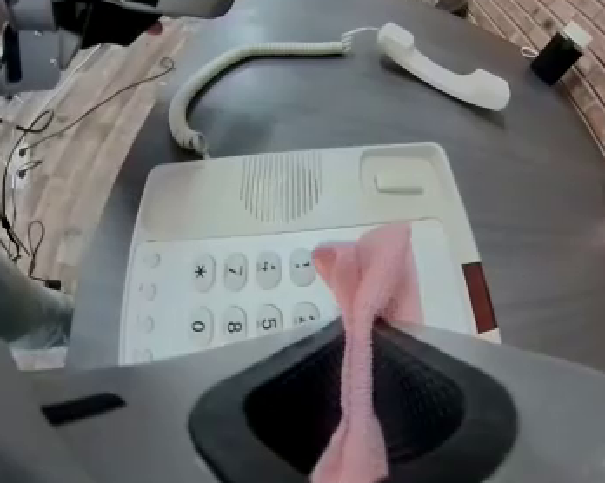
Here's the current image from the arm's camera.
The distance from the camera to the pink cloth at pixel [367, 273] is 4 inches.
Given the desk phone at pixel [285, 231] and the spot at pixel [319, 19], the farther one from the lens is the spot at pixel [319, 19].
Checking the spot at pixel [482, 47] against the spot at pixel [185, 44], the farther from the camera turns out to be the spot at pixel [185, 44].
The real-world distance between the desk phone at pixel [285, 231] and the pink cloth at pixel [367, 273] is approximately 2 inches.
